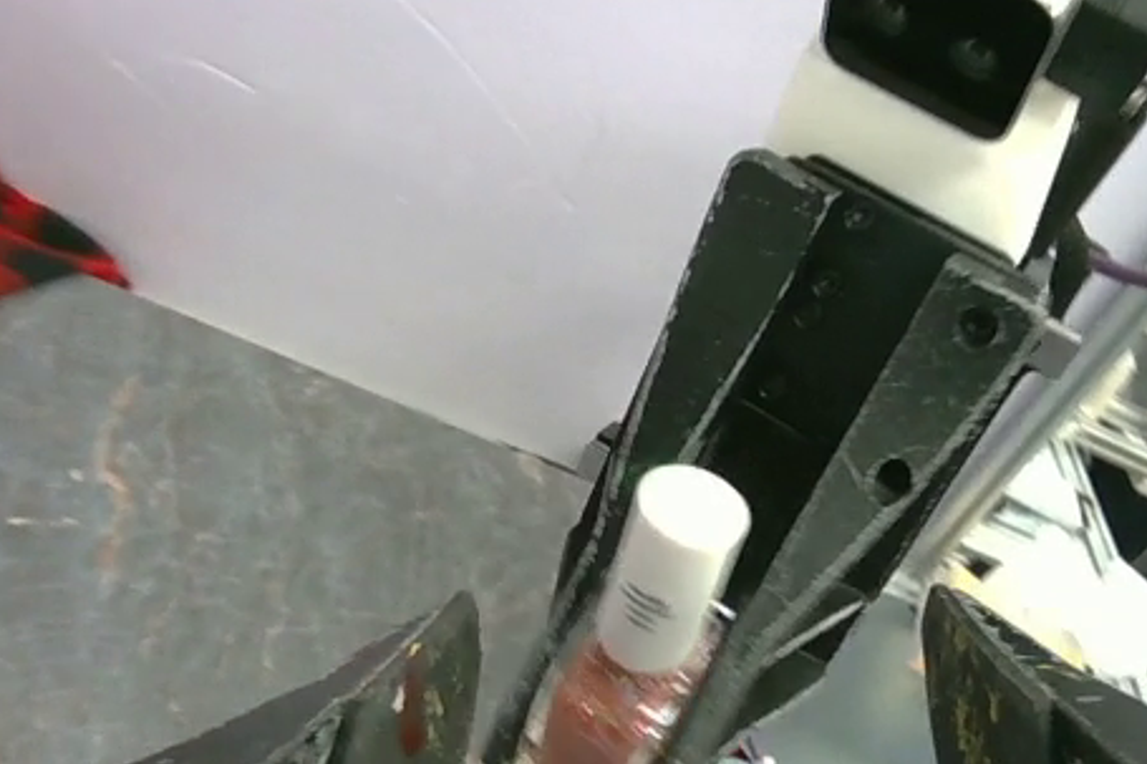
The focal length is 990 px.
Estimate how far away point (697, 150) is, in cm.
68.9
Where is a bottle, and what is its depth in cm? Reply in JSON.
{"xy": [636, 664], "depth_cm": 14.8}
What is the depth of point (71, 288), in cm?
69.6
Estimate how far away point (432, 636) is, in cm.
12.7
